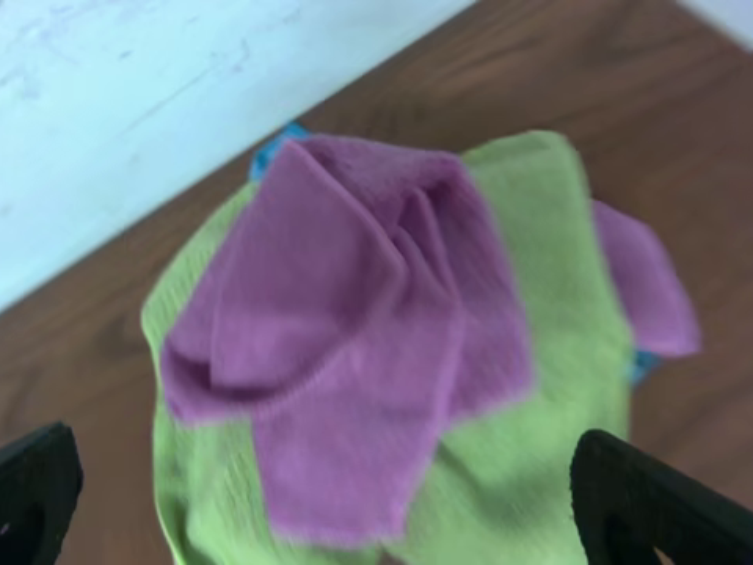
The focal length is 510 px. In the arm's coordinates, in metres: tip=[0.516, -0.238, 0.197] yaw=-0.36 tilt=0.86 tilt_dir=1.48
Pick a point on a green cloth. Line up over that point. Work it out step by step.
Green cloth: pixel (490, 517)
Where the gripper would land: (420, 481)
Gap right in the image ~ 0.028 m
Gap up in the image ~ -0.015 m
Image right, in the arm's axes = (cos(yaw), sin(yaw)) = (cos(-0.36), sin(-0.36)) = (0.936, -0.352)
Image up, in the arm's axes = (-sin(yaw), cos(yaw)) = (0.352, 0.936)
Move = gap right * image right + gap up * image up = 0.028 * (0.936, -0.352) + (-0.015) * (0.352, 0.936) = (0.021, -0.024) m
Target = tip + move = (0.516, -0.238) + (0.021, -0.024) = (0.537, -0.262) m
Length of the move = sqrt(0.021**2 + (-0.024)**2) = 0.032 m
Lined up to begin with (within 0.02 m)? 0.032 >= 0.02, so no
